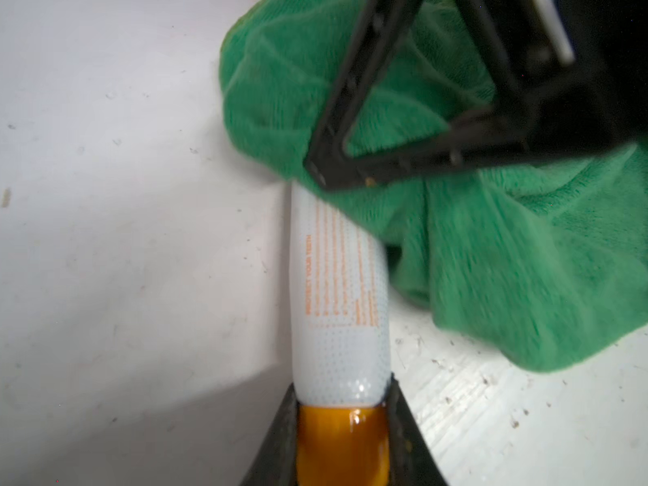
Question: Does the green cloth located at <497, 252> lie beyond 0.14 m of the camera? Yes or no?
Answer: No.

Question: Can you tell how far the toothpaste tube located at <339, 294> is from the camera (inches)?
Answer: 3.5 in.

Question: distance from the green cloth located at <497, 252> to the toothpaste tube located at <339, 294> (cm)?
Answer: 4.8 cm.

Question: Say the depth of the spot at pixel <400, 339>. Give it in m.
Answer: 0.108 m.

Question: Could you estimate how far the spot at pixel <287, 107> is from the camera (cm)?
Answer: 9.0 cm.

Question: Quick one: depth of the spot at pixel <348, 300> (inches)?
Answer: 3.5 in.

